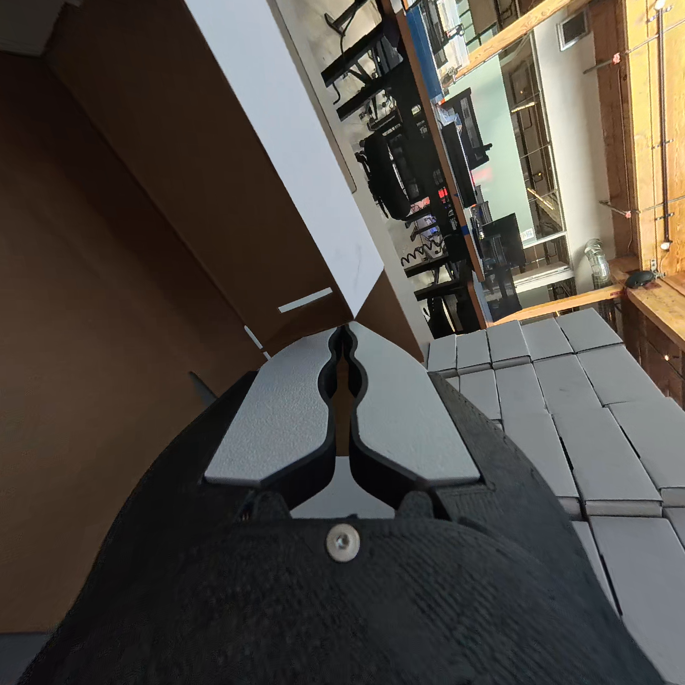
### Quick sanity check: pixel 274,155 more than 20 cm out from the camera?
no

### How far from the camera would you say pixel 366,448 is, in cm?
7.1 cm

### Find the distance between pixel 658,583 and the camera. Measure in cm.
21.6 cm

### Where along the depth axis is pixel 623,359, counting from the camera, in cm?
36.8 cm

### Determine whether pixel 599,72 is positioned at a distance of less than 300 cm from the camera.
no

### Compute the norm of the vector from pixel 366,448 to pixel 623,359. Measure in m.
0.462 m

